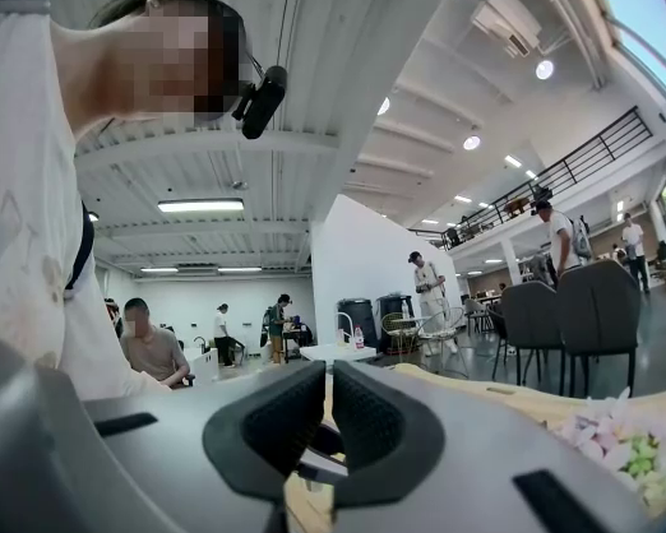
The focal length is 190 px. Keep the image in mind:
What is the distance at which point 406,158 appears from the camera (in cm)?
609.5

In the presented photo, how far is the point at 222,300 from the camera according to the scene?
181.43 inches

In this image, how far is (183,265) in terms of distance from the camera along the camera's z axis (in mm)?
4274

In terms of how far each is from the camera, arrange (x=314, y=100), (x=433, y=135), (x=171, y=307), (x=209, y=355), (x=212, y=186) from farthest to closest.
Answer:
(x=433, y=135) > (x=171, y=307) > (x=209, y=355) > (x=212, y=186) > (x=314, y=100)

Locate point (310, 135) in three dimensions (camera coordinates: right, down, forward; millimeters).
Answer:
(-220, -1325, 1717)

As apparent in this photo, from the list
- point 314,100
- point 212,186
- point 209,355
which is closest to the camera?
point 314,100

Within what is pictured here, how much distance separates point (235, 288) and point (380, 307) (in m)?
3.710

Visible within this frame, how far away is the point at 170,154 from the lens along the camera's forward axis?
1.578 meters

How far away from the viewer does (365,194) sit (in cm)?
761.2

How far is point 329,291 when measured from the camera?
10.416 ft

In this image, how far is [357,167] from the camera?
6.097 m

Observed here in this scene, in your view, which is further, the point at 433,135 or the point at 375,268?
the point at 433,135

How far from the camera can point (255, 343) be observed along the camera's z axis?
4557 mm

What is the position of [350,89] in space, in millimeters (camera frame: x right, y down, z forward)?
(156, -1508, 1295)

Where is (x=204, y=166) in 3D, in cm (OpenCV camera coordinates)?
(-153.1, -120.4, 188.8)

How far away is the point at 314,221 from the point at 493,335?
13.226 feet

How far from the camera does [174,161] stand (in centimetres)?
167.4

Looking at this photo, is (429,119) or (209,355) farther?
(429,119)

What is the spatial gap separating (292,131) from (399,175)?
6111 mm

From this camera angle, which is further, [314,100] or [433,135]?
[433,135]

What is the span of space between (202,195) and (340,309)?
9.158 ft

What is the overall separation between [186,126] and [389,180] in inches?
272.49

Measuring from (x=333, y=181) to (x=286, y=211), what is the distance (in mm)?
1262
